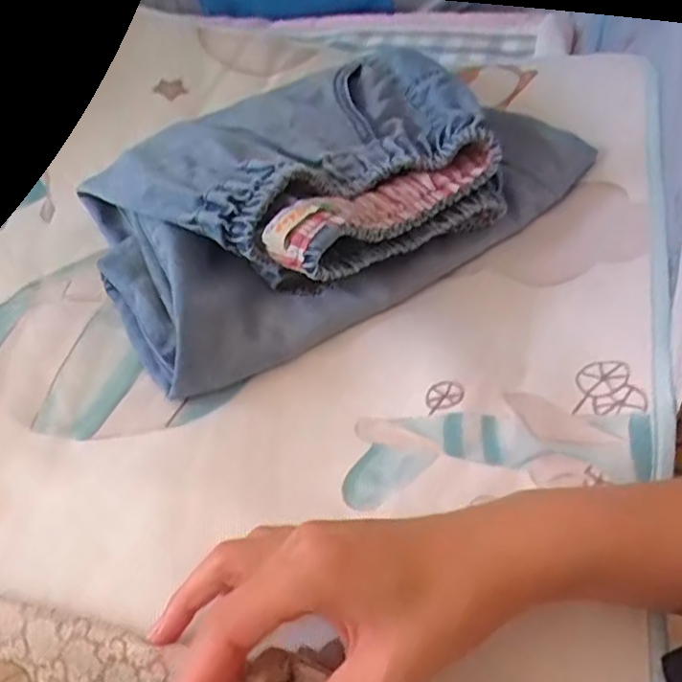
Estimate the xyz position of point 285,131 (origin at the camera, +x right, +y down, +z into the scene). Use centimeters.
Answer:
(-3.8, -14.3, 44.5)

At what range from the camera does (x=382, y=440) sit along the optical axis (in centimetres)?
34.0

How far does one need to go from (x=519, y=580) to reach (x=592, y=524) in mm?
35

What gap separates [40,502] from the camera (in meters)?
0.321

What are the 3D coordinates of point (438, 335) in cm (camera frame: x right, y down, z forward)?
(5.5, -0.3, 36.7)

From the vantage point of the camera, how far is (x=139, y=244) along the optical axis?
1.330 ft

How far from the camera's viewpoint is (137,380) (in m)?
0.374

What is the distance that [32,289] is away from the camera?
1.424 ft

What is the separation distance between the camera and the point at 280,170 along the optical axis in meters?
0.376

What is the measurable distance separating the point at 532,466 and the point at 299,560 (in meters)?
0.137

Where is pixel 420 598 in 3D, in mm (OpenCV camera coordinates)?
(28, 92, 233)

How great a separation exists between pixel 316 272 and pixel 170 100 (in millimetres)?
299

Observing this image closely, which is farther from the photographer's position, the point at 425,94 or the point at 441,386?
the point at 425,94

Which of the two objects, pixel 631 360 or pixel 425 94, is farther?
pixel 425 94

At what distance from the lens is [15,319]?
1.360ft

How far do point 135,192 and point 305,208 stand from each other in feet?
0.393

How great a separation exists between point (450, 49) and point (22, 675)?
575 mm

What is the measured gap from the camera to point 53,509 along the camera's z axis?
318 millimetres

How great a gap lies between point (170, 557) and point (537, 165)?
0.344 meters

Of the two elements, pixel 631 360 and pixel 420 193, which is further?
pixel 420 193

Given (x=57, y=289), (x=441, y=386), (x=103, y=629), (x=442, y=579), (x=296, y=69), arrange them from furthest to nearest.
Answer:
(x=296, y=69)
(x=57, y=289)
(x=441, y=386)
(x=103, y=629)
(x=442, y=579)

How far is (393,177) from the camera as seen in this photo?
40.0 cm

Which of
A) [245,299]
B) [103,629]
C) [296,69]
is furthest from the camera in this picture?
[296,69]
